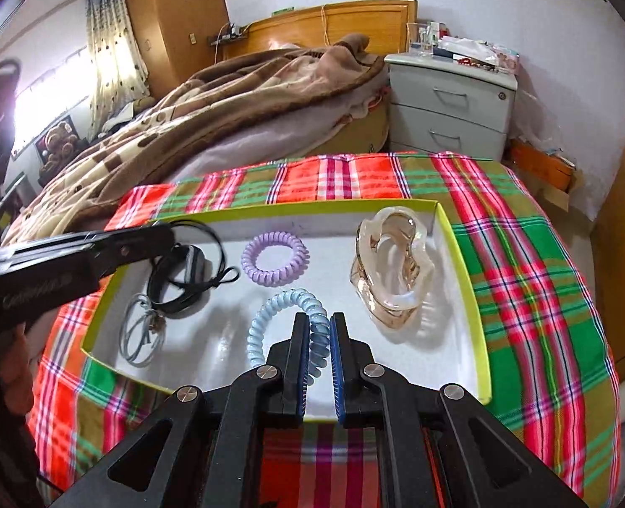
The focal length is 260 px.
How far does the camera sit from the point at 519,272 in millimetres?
161

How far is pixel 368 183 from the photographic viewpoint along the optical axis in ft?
0.838

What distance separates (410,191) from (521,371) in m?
0.195

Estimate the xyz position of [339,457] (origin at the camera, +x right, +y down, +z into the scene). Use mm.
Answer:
(14, 112, 109)

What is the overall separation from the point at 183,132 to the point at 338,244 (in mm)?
467

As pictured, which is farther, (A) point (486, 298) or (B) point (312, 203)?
(B) point (312, 203)

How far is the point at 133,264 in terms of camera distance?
0.687ft

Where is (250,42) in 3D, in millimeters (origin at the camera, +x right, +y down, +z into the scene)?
(-425, -1423, 1272)

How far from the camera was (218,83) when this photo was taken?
3.161 feet

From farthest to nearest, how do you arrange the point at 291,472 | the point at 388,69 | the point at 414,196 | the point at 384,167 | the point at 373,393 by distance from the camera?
the point at 388,69, the point at 384,167, the point at 414,196, the point at 291,472, the point at 373,393

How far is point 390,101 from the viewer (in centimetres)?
70.4

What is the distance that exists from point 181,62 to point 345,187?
1.923 m

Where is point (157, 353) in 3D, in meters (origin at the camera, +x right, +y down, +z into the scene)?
(-0.120, 0.076, 0.163)

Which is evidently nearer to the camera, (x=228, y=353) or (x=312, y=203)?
(x=228, y=353)

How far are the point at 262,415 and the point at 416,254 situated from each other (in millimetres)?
126

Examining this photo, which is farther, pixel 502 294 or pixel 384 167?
pixel 384 167

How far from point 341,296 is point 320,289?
0.016 m

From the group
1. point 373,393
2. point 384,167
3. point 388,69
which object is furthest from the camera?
point 388,69

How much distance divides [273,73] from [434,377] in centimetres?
110.4

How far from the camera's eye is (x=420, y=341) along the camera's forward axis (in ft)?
0.481

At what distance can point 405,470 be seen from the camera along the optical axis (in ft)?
0.123

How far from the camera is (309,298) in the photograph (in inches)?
5.24

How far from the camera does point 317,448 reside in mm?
114
